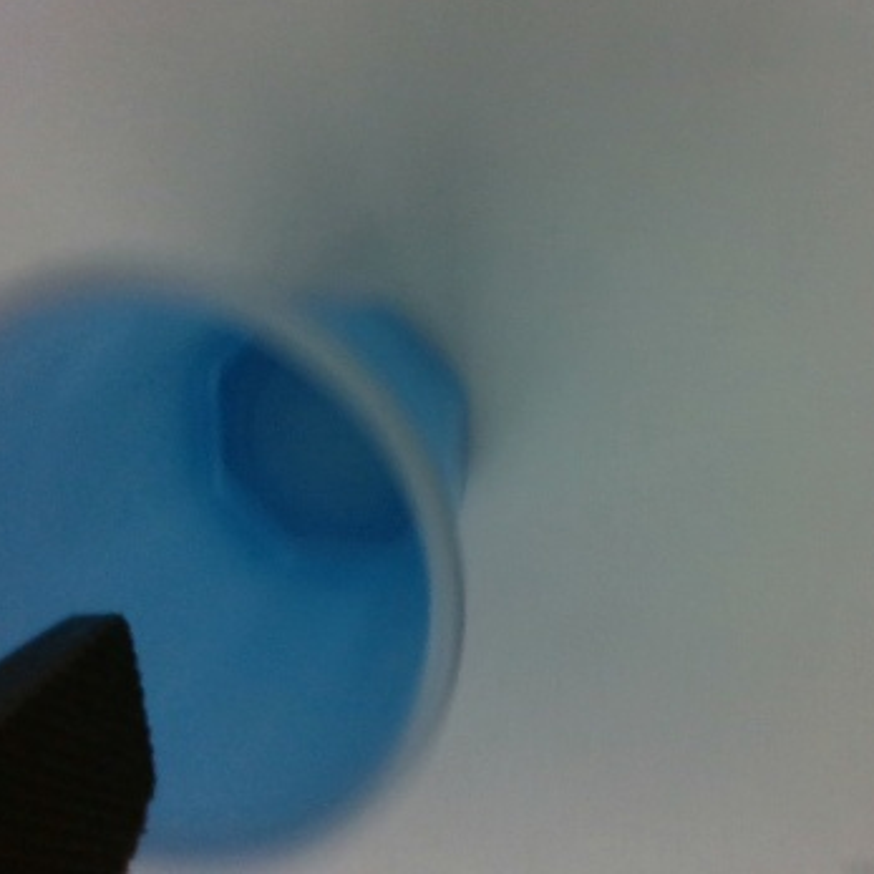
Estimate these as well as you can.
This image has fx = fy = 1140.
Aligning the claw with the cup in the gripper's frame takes 0.069 m to the left and 0.002 m up.
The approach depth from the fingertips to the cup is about 0.077 m.
